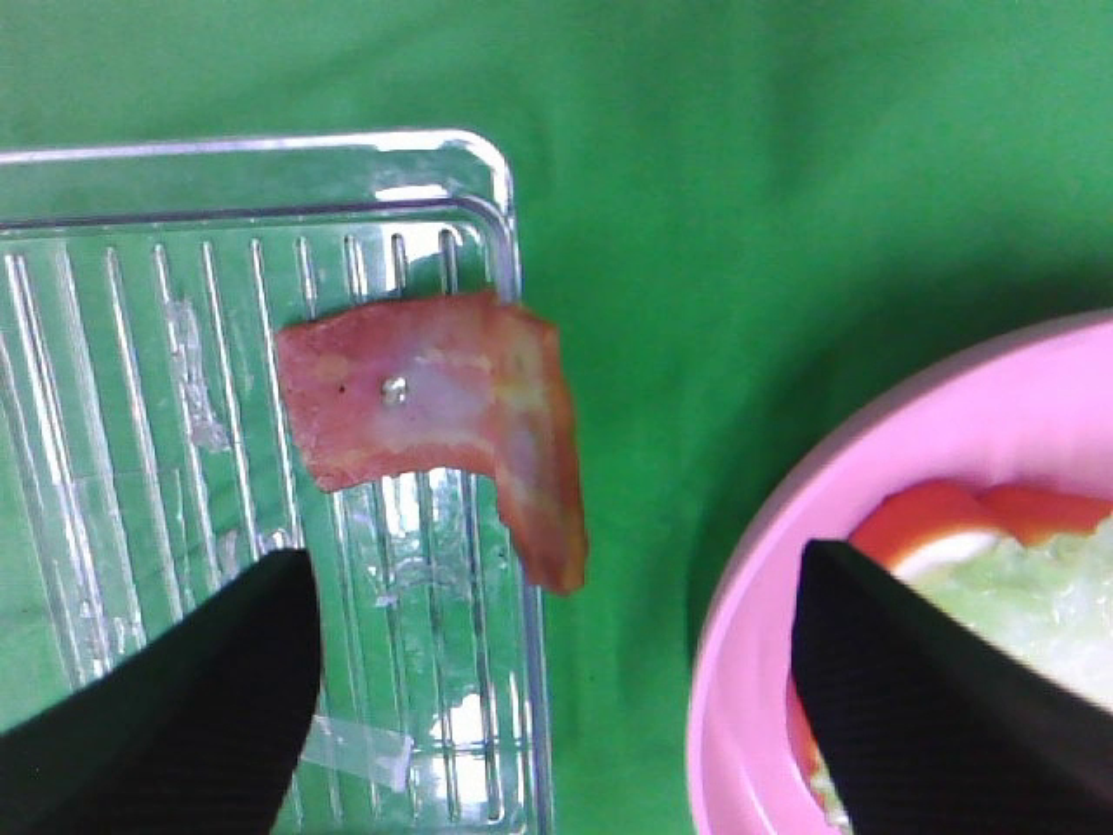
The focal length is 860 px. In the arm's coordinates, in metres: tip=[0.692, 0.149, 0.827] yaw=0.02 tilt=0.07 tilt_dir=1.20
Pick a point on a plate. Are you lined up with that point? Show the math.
Plate: at (1018, 407)
Going straight down, the gripper lands at: (549, 560)
Offset right in the picture ≈ 0.111 m
Offset up in the picture ≈ 0.004 m
Picture right, in the arm's axes = (cos(yaw), sin(yaw)) = (cos(0.02), sin(0.02)) = (1.000, 0.020)
Picture up, in the arm's axes = (-sin(yaw), cos(yaw)) = (-0.020, 1.000)
Move = offset right * picture right + offset up * picture up = 0.111 * (1.000, 0.020) + 0.004 * (-0.020, 1.000) = (0.111, 0.006) m
New position = tip + move = (0.692, 0.149) + (0.111, 0.006) = (0.803, 0.155) m
Distance to move = sqrt(0.111^2 + 0.006^2) = 0.111 m
Lined up (within 0.02 m)? 0.111 >= 0.02, so no
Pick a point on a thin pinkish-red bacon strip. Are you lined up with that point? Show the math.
Thin pinkish-red bacon strip: at (442, 381)
Going straight down, the gripper lands at: (549, 560)
Offset right in the picture ≈ -0.022 m
Offset up in the picture ≈ 0.004 m
Picture right, in the arm's axes = (cos(yaw), sin(yaw)) = (cos(0.02), sin(0.02)) = (1.000, 0.020)
Picture up, in the arm's axes = (-sin(yaw), cos(yaw)) = (-0.020, 1.000)
Move = offset right * picture right + offset up * picture up = -0.022 * (1.000, 0.020) + 0.004 * (-0.020, 1.000) = (-0.022, 0.004) m
New position = tip + move = (0.692, 0.149) + (-0.022, 0.004) = (0.670, 0.153) m
Distance to move = sqrt((-0.022)^2 + 0.004^2) = 0.022 m
Lined up (within 0.02 m)? 0.022 >= 0.02, so no
